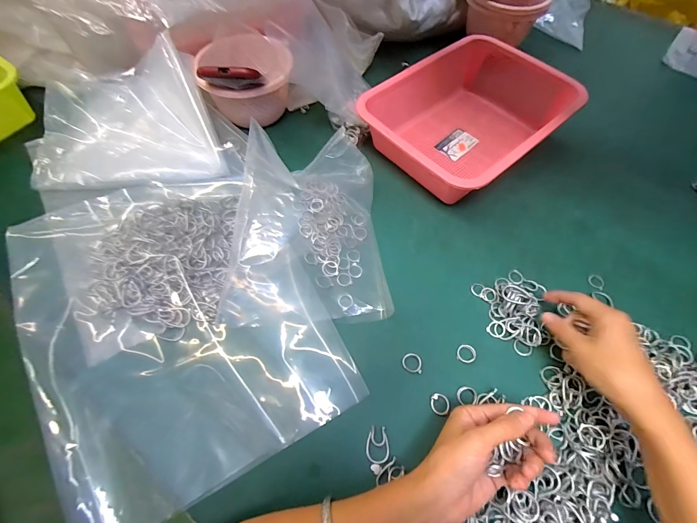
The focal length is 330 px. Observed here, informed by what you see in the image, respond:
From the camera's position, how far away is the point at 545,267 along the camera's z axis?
432mm

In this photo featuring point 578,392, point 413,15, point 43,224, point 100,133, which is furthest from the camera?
point 413,15

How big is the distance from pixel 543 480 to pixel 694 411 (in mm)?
192

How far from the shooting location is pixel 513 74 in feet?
1.80

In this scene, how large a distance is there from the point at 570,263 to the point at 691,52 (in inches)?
25.12

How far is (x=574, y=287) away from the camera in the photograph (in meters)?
0.42

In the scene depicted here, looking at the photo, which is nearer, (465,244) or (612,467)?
(612,467)

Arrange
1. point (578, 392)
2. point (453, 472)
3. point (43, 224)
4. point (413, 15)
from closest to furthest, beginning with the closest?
point (453, 472) → point (578, 392) → point (43, 224) → point (413, 15)

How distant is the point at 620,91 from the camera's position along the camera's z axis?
1.992 ft

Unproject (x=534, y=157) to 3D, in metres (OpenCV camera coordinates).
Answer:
(0.294, -0.164, 0.520)

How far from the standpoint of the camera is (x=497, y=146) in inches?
21.27

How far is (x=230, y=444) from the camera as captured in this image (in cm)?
32.8

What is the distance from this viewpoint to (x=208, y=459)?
0.32 meters

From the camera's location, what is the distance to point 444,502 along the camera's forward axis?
0.845 ft

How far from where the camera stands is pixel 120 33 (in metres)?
0.47

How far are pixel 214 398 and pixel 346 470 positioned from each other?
6.03 inches

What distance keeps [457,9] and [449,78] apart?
20.4cm

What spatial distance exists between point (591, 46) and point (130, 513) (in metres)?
1.05

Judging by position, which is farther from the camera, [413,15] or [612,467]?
[413,15]

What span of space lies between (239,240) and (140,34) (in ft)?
1.18

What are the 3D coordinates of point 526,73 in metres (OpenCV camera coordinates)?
(0.288, -0.305, 0.534)

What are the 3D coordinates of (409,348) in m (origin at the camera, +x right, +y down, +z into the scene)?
(0.070, 0.100, 0.378)

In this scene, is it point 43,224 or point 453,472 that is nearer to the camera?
point 453,472
